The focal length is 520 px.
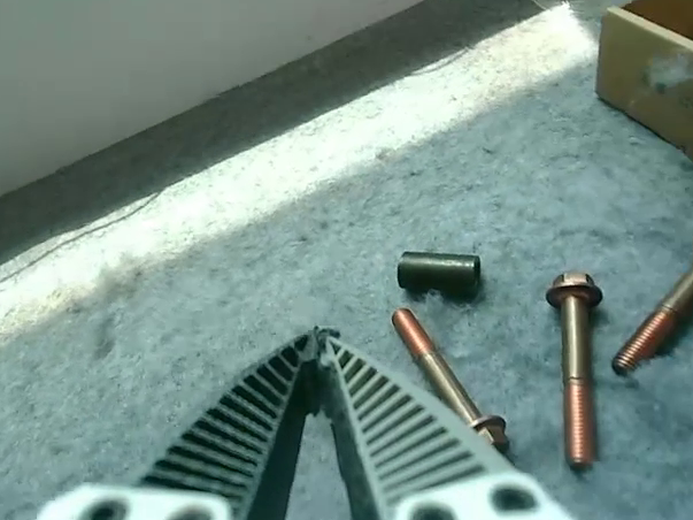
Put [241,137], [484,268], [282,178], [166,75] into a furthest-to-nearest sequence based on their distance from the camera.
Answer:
[166,75] > [241,137] > [282,178] > [484,268]

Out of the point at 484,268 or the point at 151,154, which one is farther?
the point at 151,154

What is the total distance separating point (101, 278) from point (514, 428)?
9.86 inches

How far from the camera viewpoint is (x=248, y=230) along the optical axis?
0.31 m

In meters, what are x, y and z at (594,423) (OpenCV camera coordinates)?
(0.086, 0.057, 0.180)

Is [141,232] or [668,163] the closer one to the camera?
[668,163]

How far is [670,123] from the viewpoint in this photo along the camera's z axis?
247 millimetres

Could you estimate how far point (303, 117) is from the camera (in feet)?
1.23

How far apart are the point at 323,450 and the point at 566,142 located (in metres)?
0.20

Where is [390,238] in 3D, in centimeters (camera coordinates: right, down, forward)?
(2.3, -1.1, 26.7)

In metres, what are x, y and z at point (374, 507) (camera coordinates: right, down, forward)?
(0.004, 0.038, 0.080)

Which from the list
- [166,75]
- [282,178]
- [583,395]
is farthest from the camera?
[166,75]

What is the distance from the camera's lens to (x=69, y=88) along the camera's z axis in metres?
0.40

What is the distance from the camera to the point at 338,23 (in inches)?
17.07

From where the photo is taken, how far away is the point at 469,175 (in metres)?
0.28

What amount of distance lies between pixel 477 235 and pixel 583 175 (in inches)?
2.42

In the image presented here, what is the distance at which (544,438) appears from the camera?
0.597ft

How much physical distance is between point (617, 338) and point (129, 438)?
0.21 m

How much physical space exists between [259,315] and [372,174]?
110 millimetres

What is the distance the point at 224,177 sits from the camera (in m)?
0.35

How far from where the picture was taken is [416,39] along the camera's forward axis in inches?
15.81

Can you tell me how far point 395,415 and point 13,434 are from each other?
24.0 centimetres

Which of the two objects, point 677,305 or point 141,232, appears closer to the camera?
point 677,305
